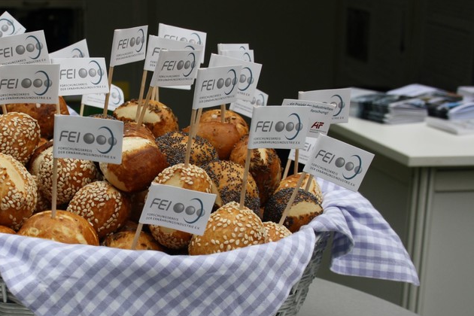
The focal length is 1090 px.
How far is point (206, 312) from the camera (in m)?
0.907
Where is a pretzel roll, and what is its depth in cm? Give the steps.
Location: (186, 183)
Edge pixels: (166, 247), (191, 165)
Apparent size = √((191 - 166)² + (247 - 165)²) = 86 px
True size ≈ 7.8 cm
Distance from the camera = focal length × true size / apparent size = 1090 × 7.8 / 86 = 98.9 cm
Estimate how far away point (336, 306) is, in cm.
119.2
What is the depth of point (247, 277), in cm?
90.8
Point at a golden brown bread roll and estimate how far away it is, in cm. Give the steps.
Location: (60, 228)
Edge pixels: (24, 223), (95, 232)
Apparent size = √((95 - 24)² + (232 - 223)²) = 72 px
True size ≈ 6.3 cm
Distance from the camera = focal length × true size / apparent size = 1090 × 6.3 / 72 = 95.4 cm
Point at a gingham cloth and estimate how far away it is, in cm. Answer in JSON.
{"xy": [154, 288], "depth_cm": 89.7}
